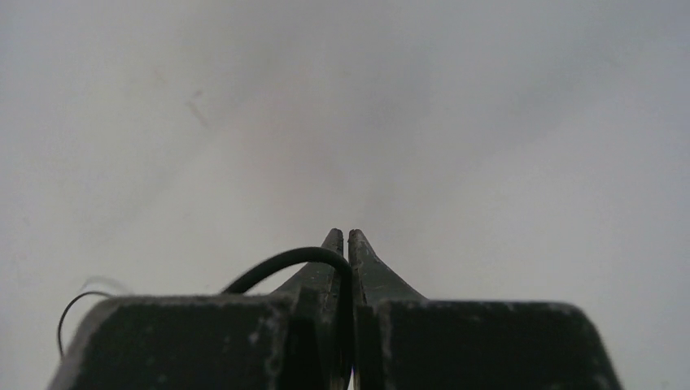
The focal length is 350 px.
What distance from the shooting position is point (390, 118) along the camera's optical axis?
0.202m

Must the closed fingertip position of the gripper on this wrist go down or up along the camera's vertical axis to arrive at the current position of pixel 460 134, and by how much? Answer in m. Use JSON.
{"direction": "up", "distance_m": 0.051}

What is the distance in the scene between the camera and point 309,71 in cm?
21.7

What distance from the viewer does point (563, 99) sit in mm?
170

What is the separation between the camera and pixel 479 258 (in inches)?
7.52

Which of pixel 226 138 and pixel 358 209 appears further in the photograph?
pixel 226 138

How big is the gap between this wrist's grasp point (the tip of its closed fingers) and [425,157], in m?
0.076

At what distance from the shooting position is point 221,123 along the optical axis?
24.4 centimetres

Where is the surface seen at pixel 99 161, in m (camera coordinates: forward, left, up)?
(0.293, 0.210, 0.029)

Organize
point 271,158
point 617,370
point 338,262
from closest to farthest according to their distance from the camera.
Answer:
point 338,262 < point 617,370 < point 271,158

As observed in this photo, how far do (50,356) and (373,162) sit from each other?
382 mm

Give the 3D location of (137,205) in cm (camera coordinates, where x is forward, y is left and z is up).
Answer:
(28.2, 17.1, -0.8)

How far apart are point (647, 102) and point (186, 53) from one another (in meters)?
0.276

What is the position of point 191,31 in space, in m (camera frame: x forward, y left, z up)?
(0.247, 0.111, 0.117)

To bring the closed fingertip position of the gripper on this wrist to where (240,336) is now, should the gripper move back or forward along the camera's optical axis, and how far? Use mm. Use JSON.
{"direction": "back", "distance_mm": 117}

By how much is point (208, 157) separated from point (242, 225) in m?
0.055

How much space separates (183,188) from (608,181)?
26.6cm

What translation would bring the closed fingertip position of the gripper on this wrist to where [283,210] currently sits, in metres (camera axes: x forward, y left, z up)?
(0.083, 0.042, 0.008)

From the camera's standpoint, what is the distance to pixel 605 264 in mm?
170

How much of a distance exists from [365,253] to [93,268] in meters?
0.308

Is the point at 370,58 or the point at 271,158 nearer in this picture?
the point at 370,58

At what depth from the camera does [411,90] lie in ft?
0.644

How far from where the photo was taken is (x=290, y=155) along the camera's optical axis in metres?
0.228

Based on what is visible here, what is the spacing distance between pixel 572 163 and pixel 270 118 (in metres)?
0.175

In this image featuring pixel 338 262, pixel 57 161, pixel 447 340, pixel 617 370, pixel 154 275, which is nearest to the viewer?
pixel 447 340

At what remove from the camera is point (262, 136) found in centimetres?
23.3

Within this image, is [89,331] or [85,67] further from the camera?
[85,67]
